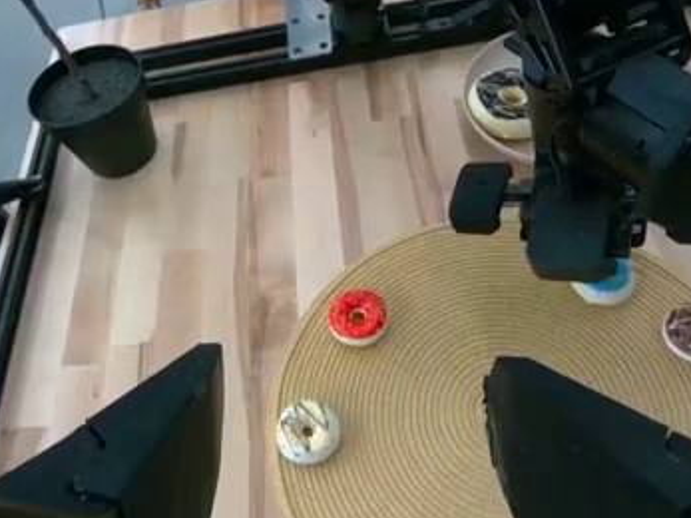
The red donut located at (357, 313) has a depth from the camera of 0.541 meters.
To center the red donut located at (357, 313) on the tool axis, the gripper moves 0.035 meters to the right and 0.169 meters down.
